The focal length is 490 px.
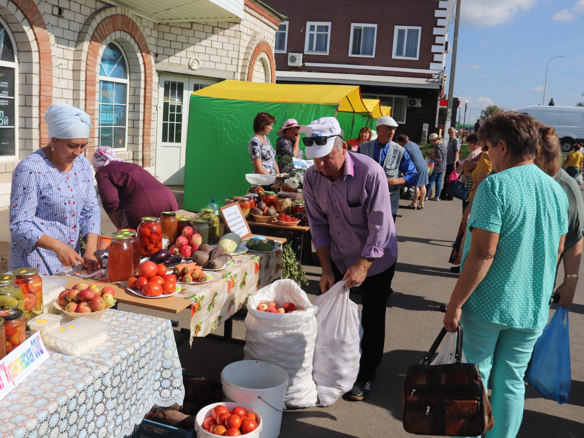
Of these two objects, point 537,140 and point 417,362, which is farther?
point 417,362

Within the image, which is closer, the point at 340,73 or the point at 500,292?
the point at 500,292

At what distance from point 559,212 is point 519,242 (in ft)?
0.89

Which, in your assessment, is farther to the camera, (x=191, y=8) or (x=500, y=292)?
(x=191, y=8)

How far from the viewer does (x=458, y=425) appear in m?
2.25

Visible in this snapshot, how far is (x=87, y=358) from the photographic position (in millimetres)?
2040

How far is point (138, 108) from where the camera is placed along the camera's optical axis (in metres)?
10.8

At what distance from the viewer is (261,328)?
124 inches

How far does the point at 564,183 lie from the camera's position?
11.0ft

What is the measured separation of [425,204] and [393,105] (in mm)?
12781

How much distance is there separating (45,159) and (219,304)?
4.57 feet

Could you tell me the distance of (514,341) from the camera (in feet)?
8.19

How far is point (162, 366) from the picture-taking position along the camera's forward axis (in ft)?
8.31

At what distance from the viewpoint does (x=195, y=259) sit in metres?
3.36

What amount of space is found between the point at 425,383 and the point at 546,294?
0.78m

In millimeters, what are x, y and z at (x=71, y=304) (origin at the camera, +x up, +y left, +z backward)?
(-410, 1057, -2332)

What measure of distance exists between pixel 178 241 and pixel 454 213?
968 cm

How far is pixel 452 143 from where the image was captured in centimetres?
1350

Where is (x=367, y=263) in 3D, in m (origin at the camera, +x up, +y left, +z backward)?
(-0.30, -0.51, -3.29)

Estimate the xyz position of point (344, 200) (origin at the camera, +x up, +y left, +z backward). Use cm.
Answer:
(13, -36, -334)

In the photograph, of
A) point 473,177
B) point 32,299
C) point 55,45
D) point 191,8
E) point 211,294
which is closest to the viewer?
point 32,299

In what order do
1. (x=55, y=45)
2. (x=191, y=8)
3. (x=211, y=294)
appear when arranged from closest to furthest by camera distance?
(x=211, y=294) → (x=55, y=45) → (x=191, y=8)

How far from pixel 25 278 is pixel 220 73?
10.8 metres
